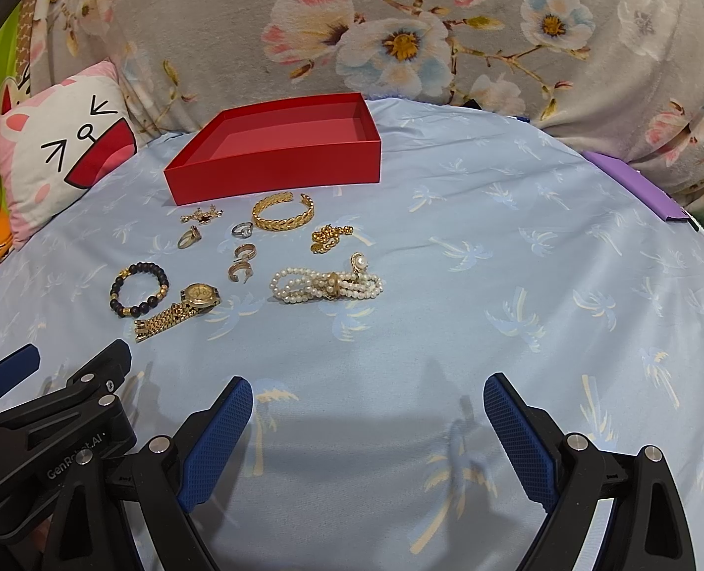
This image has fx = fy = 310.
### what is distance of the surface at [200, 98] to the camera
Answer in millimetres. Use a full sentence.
The surface at [200, 98] lies at roughly 513 mm from the camera.

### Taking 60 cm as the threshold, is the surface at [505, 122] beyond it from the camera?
no

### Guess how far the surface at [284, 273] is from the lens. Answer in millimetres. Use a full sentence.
In camera coordinates, the surface at [284, 273] has a depth of 195 mm.

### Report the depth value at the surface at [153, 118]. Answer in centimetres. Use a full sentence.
The depth of the surface at [153, 118] is 53.2 cm.

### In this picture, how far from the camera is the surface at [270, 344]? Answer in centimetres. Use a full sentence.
The surface at [270, 344] lies at roughly 16.6 cm from the camera.

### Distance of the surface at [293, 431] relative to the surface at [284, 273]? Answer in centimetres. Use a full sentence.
The distance from the surface at [284, 273] to the surface at [293, 431] is 10.2 cm.

